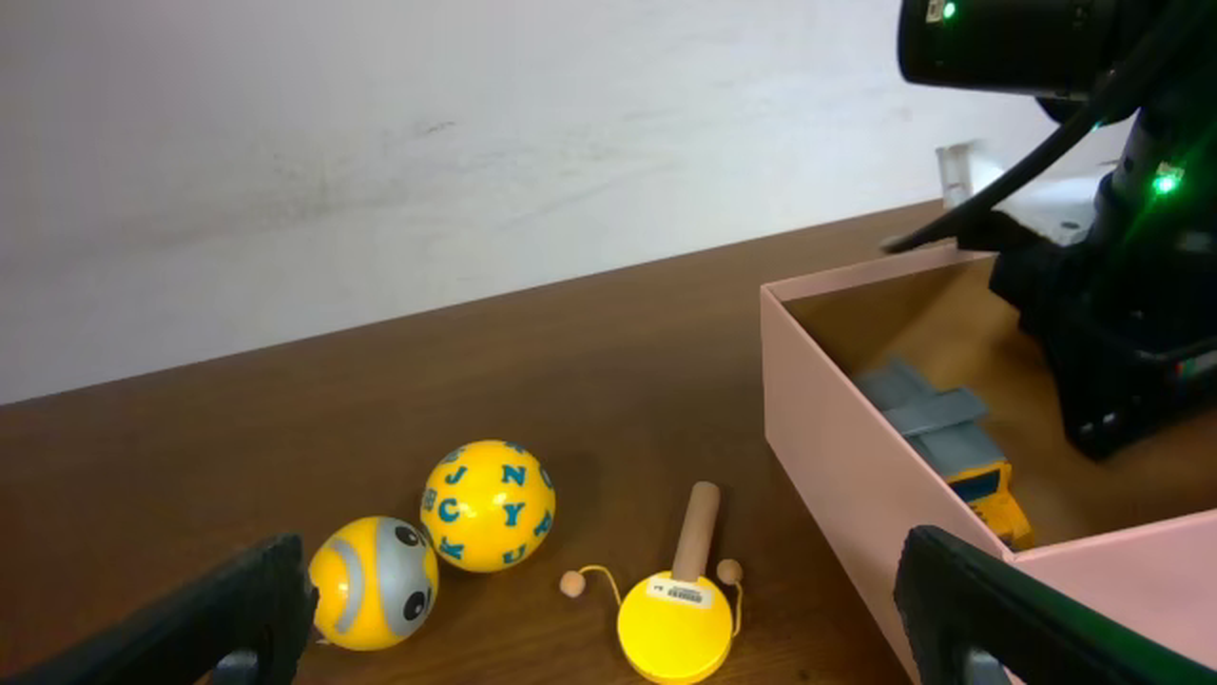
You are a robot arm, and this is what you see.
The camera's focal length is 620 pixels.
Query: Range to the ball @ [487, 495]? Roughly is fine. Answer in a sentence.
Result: The ball @ [487, 495] sits 28 cm from the camera.
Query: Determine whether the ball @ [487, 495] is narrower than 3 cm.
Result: No.
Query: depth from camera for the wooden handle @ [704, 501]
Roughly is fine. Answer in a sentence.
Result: The distance between the lens and the wooden handle @ [704, 501] is 31 cm.
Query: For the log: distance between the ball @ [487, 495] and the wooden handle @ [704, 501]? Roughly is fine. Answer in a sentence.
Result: distance from the ball @ [487, 495] to the wooden handle @ [704, 501] is roughly 11 cm
